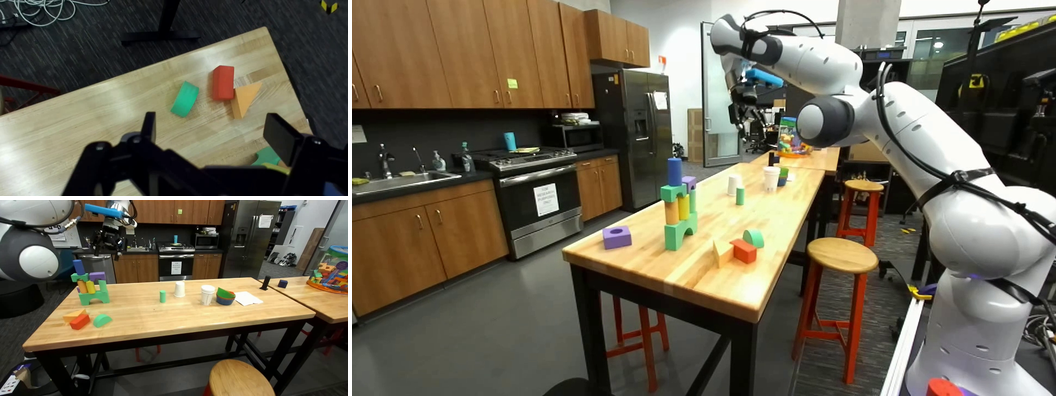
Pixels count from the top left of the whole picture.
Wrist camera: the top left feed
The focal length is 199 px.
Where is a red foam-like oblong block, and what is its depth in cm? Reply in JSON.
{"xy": [223, 83], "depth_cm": 45.4}
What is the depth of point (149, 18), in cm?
149.5
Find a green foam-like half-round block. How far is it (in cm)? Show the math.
Location: (185, 99)
Edge pixels: (177, 115), (192, 84)
Apparent span = √((192 - 177)² + (115 - 84)²) = 34 px
True span ≈ 7.8 cm
Distance from the camera = focal length · true span / apparent span = 199 · 7.8 / 34 = 45.7 cm
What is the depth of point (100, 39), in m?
1.414
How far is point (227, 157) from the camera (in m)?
0.479
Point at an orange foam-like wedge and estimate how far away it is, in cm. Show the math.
Location: (245, 96)
Edge pixels: (234, 92), (252, 102)
Apparent span = √((252 - 234)² + (102 - 92)²) = 21 px
True span ≈ 4.9 cm
Distance from the camera = focal length · true span / apparent span = 199 · 4.9 / 21 = 46.4 cm
